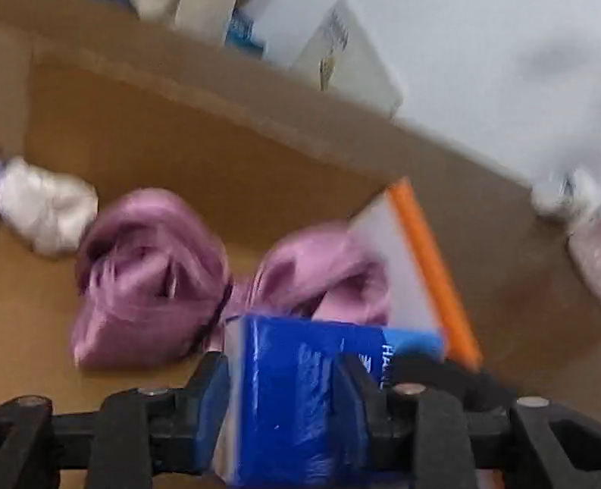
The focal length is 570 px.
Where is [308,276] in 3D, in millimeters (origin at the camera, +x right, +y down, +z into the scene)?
(3, 12, 210)

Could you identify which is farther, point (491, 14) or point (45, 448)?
point (491, 14)

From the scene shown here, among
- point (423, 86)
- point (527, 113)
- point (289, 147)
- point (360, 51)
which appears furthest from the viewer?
point (360, 51)

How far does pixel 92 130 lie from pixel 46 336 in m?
0.081

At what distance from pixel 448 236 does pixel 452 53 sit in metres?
0.653

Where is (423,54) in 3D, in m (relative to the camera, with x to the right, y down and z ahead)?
(0.236, -0.360, 1.023)

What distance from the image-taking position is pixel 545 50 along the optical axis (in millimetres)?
786

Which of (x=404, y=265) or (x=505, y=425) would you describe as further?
(x=404, y=265)

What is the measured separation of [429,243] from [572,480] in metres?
0.183

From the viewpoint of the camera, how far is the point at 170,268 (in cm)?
19.4

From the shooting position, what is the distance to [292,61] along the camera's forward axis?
56.24 inches

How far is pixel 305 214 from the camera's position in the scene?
0.857 feet

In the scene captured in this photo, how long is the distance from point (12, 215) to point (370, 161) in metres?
0.291

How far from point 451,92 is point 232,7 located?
0.402 m

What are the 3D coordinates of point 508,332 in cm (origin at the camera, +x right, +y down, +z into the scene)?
(15.2, 6.4, 39.0)

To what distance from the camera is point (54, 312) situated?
198 mm

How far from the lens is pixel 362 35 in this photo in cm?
118.3

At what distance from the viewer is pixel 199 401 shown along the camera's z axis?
10.8 cm

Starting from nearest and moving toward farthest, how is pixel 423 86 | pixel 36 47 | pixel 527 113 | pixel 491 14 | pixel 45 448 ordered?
pixel 45 448 → pixel 36 47 → pixel 527 113 → pixel 491 14 → pixel 423 86

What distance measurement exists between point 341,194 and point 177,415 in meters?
0.170

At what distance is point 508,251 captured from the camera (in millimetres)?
477

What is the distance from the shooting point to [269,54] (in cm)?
154.6

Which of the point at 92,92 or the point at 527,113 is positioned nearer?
the point at 92,92
